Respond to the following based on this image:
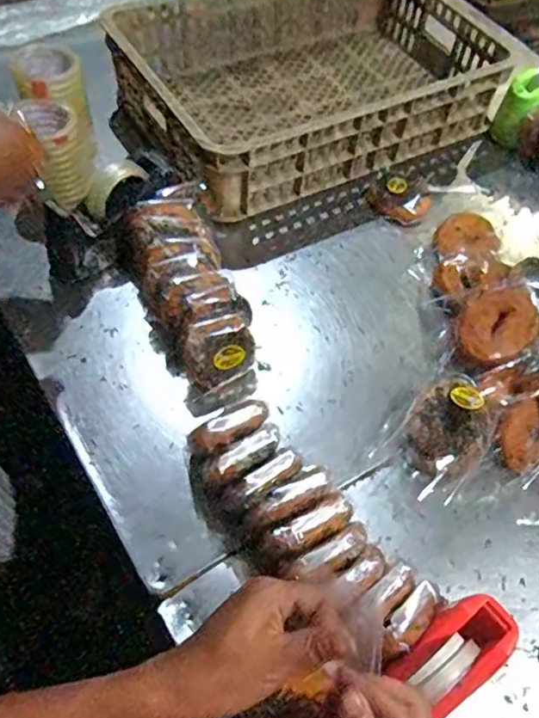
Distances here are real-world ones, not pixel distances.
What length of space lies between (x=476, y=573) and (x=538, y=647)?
9.7cm

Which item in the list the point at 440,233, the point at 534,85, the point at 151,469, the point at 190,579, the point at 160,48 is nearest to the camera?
the point at 190,579

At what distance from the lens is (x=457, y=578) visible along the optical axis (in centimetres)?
67.1

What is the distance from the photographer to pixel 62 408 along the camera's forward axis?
0.78 m

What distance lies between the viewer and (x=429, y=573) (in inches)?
26.44

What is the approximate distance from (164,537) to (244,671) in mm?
344

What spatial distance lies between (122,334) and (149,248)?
4.94 inches

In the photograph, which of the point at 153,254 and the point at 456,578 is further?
the point at 153,254

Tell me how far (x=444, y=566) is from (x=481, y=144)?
0.82m

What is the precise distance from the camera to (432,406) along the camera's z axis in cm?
73.7

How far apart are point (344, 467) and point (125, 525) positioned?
0.883ft

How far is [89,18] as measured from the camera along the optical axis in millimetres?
1308

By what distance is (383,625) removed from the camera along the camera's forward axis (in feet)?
1.82

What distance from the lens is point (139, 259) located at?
2.747 ft

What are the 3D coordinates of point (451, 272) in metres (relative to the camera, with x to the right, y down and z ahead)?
(0.269, -0.128, 0.887)

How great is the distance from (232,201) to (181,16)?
17.62 inches

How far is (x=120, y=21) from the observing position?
1141mm

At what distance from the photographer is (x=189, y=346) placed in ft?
2.48

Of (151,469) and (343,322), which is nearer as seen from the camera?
(151,469)

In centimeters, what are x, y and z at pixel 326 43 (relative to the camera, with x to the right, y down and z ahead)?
(12.1, -65.4, 129.3)

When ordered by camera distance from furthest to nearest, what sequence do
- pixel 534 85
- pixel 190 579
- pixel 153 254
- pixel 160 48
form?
pixel 160 48, pixel 534 85, pixel 153 254, pixel 190 579

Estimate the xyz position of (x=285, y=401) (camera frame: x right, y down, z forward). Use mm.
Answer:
(21, 56, 796)

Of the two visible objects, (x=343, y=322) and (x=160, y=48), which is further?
(x=160, y=48)
